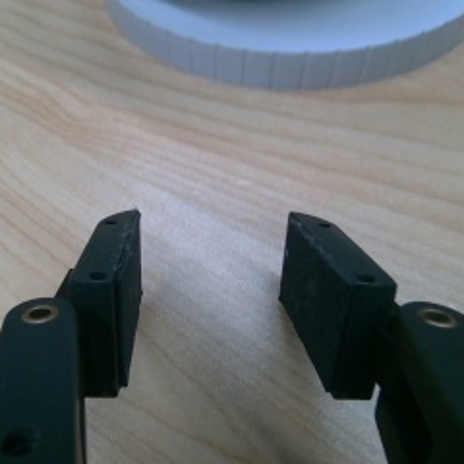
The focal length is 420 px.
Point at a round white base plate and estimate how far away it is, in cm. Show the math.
Location: (271, 43)
Opposite edges: (136, 44), (457, 44)
Apparent size = 457 - 136 = 321 px
Actual size ≈ 11.9 cm
Distance = focal length * actual size / apparent size = 420 * 11.9 / 321 = 15.6 cm
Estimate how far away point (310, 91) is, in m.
0.148
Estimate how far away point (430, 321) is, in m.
0.065
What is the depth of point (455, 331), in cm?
6.2
